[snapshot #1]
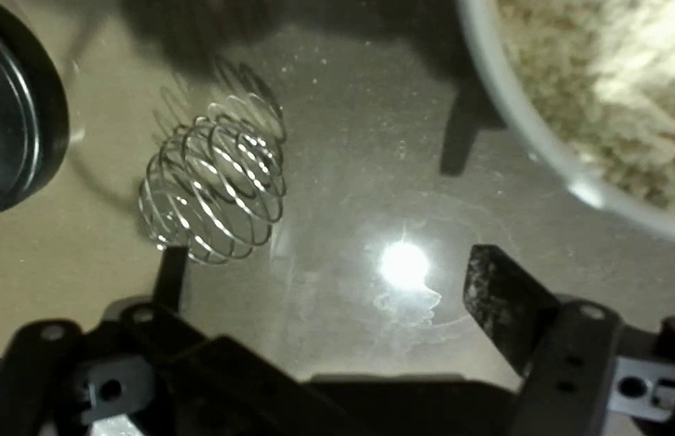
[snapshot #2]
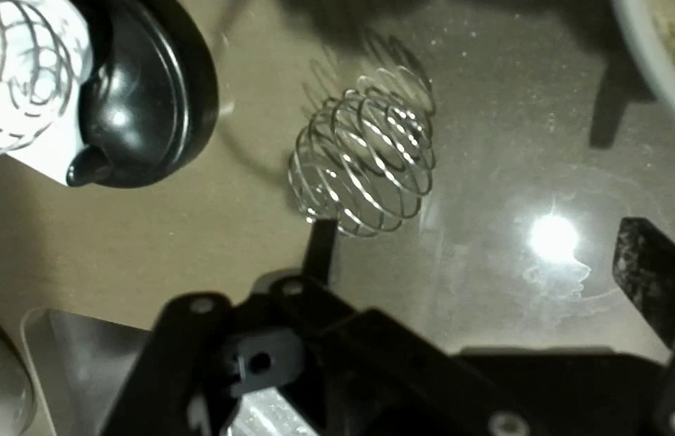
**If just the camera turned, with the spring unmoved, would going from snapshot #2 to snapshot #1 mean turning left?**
No.

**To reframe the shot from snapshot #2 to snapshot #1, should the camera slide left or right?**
Right.

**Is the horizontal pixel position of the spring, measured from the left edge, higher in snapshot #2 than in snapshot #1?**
Yes.

